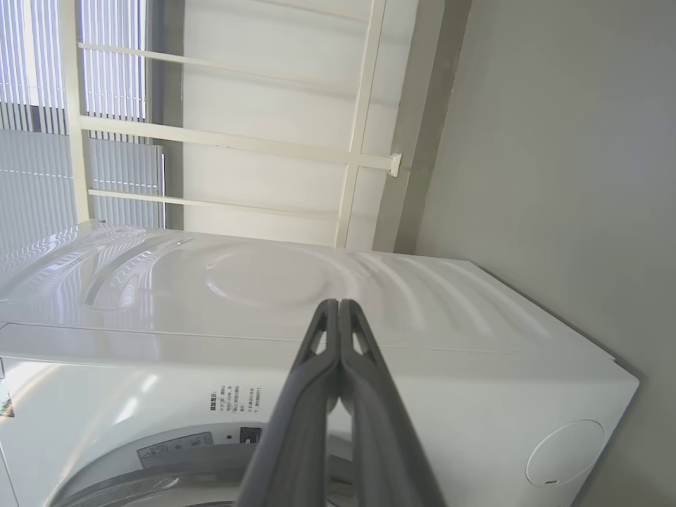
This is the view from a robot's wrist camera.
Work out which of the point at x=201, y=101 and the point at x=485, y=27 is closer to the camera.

the point at x=485, y=27

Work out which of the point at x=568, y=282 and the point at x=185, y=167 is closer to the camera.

the point at x=568, y=282

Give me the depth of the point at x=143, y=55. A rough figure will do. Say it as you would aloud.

eight hundred forty millimetres

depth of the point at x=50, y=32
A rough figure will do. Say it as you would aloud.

eight hundred sixteen millimetres

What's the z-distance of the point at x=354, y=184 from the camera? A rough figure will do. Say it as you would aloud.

one thousand fifteen millimetres

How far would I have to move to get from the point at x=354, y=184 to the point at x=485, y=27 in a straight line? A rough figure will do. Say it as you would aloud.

four hundred eighty-seven millimetres

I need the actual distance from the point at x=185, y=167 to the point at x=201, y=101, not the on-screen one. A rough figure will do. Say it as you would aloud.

one hundred eighty-six millimetres

